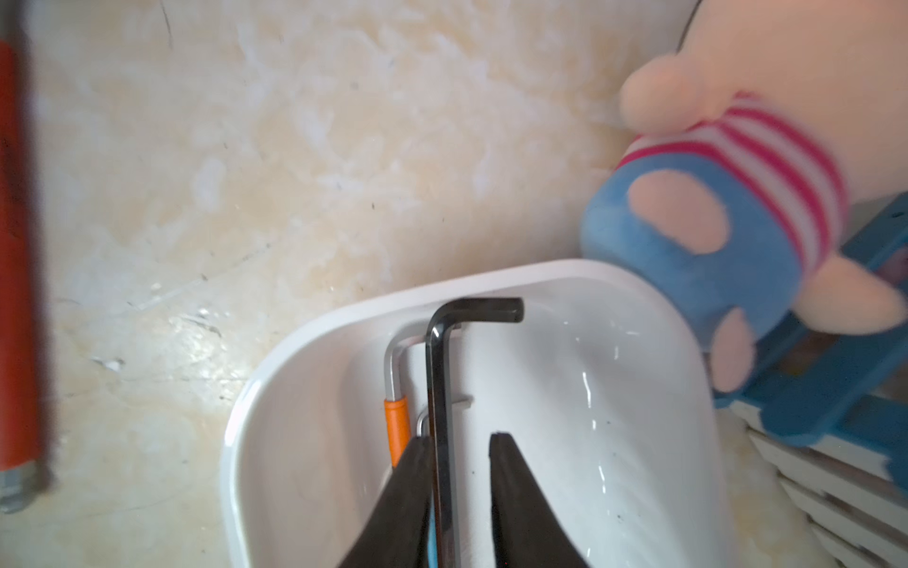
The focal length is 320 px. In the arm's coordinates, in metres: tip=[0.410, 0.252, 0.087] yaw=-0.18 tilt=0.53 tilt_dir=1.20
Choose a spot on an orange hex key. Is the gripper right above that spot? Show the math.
Orange hex key: at (396, 422)
Going straight down, the gripper lands at: (449, 398)
Gap right in the image ≈ -0.026 m
Gap up in the image ≈ -0.008 m
Image right, in the arm's axes = (cos(yaw), sin(yaw)) = (cos(-0.18), sin(-0.18)) = (0.984, -0.179)
Image up, in the arm's axes = (-sin(yaw), cos(yaw)) = (0.179, 0.984)
Move = gap right × image right + gap up × image up = -0.026 × (0.984, -0.179) + (-0.008) × (0.179, 0.984) = (-0.027, -0.003) m
Target = tip + move = (0.410, 0.252) + (-0.027, -0.003) = (0.383, 0.249) m
Length of the move = √((-0.027)² + (-0.003)²) = 0.027 m
Lined up (within 0.02 m)? 0.027 ≥ 0.02, so no
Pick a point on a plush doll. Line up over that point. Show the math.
Plush doll: at (713, 220)
Going straight down, the gripper lands at: (449, 398)
Gap right in the image ≈ 0.080 m
Gap up in the image ≈ 0.071 m
Image right, in the arm's axes = (cos(yaw), sin(yaw)) = (cos(-0.18), sin(-0.18)) = (0.984, -0.179)
Image up, in the arm's axes = (-sin(yaw), cos(yaw)) = (0.179, 0.984)
Move = gap right × image right + gap up × image up = 0.080 × (0.984, -0.179) + 0.071 × (0.179, 0.984) = (0.091, 0.056) m
Target = tip + move = (0.410, 0.252) + (0.091, 0.056) = (0.501, 0.308) m
Length of the move = √(0.091² + 0.056²) = 0.107 m
Lined up before the move (within 0.02 m)? 0.107 ≥ 0.02, so no
